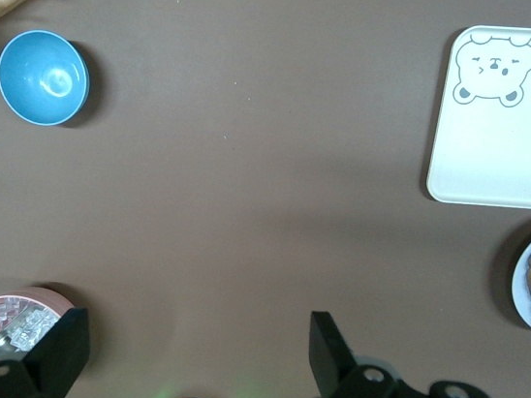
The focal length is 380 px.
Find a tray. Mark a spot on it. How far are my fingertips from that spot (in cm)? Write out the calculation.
Where the fingertips would meet: at (200, 331), depth ~ 16.4 cm
Tray: at (480, 163), depth ~ 59.2 cm
Ahead = object depth - fingertip depth = 59.2 - 16.4 = 42.8 cm
Right of the fingertips ~ 41.7 cm
Down from the fingertips ~ -10.4 cm
Distance = sqrt(ahead**2 + right**2 + down**2) = sqrt(42.8**2 + 41.7**2 + (-10.4)**2) = 60.7 cm
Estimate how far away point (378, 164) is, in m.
0.604
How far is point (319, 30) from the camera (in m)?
0.566
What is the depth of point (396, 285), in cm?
64.6
